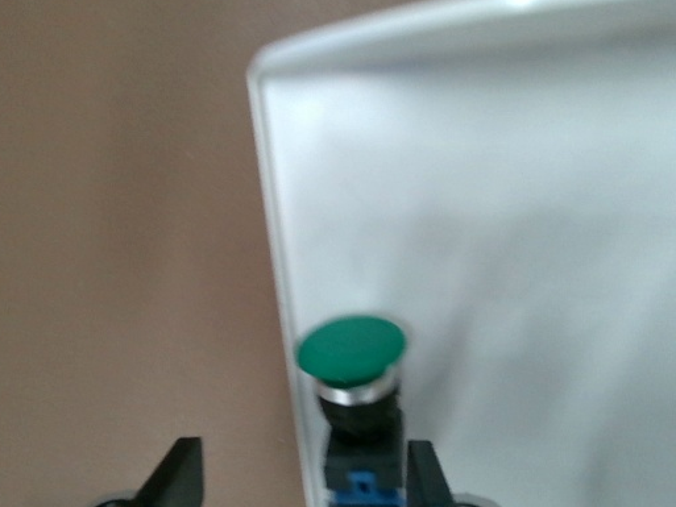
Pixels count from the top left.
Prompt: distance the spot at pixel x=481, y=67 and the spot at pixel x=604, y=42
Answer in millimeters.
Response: 55

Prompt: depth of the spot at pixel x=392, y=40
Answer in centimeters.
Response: 24.2

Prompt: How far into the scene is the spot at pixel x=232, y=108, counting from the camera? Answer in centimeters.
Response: 26.2

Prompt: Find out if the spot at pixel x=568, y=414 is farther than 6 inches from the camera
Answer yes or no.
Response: Yes

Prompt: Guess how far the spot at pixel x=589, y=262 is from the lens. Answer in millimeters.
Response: 254

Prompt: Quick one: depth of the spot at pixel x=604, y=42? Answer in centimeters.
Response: 23.3

